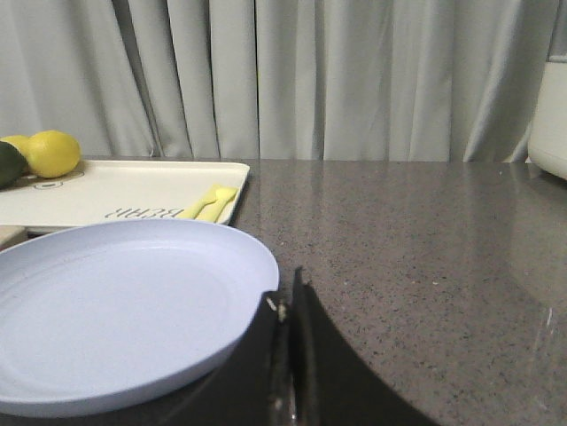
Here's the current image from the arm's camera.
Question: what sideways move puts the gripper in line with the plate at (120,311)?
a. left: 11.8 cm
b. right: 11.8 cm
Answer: a.

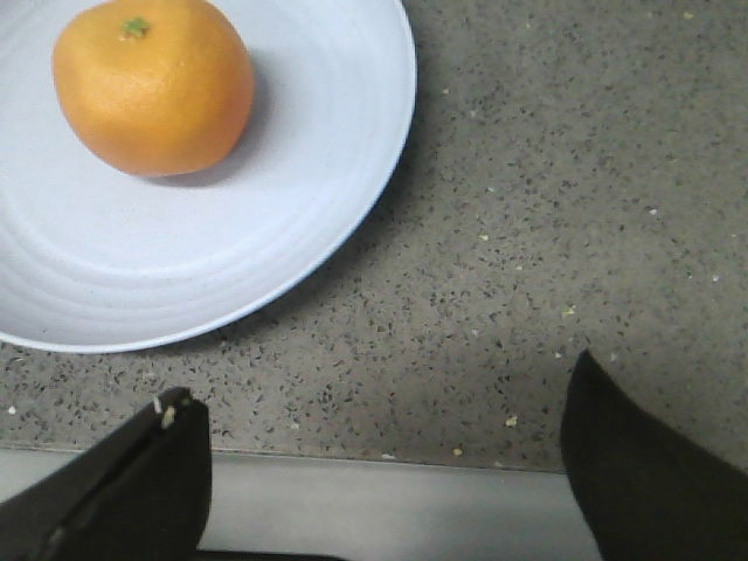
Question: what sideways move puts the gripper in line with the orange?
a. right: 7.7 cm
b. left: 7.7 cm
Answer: b.

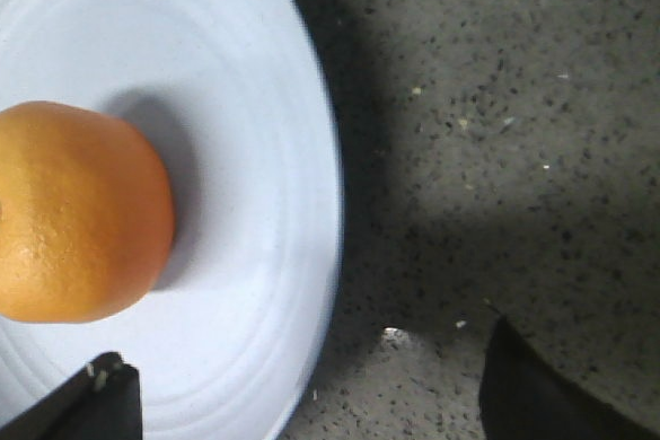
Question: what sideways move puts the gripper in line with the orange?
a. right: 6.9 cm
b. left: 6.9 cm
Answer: b.

